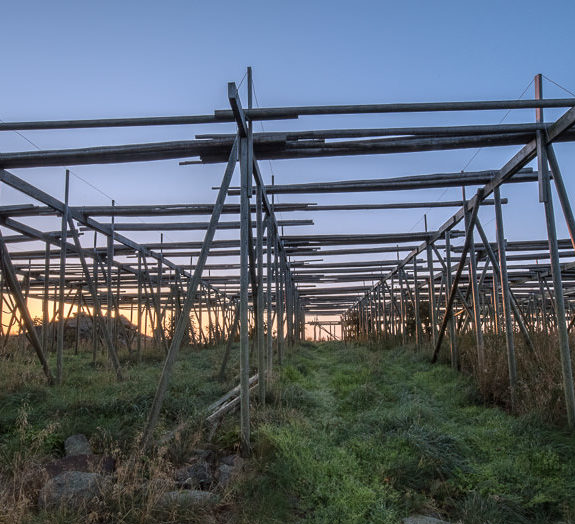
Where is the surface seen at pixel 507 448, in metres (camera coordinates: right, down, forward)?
(2.61, 2.22, 5.33)

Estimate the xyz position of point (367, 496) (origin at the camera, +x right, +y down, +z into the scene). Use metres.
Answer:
(0.75, 2.19, 4.13)

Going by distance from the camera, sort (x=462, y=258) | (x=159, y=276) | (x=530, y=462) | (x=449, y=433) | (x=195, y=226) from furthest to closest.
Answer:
1. (x=159, y=276)
2. (x=195, y=226)
3. (x=462, y=258)
4. (x=449, y=433)
5. (x=530, y=462)

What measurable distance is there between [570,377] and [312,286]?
2058 cm

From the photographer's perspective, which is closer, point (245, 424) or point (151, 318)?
point (245, 424)

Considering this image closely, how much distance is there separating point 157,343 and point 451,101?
14475 mm

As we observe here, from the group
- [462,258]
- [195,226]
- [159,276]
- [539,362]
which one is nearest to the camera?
[539,362]

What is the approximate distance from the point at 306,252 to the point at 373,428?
8.57m

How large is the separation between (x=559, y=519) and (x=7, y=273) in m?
7.86

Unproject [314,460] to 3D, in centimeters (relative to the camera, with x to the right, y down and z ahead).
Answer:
(30, 220, 492)

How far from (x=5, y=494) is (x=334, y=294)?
2718 centimetres

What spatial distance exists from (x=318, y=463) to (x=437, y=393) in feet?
14.9

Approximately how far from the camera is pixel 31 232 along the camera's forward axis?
10668 mm

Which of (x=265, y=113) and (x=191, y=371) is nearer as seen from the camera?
(x=265, y=113)

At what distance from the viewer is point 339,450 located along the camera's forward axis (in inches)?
210

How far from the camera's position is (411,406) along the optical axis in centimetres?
675

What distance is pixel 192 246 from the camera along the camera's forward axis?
1438 centimetres

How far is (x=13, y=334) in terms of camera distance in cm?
2472

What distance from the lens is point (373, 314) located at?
101 ft

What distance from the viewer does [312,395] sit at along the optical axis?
8446 mm

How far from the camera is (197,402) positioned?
6774 millimetres

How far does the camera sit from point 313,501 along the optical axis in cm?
416

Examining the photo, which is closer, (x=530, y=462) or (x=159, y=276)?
(x=530, y=462)
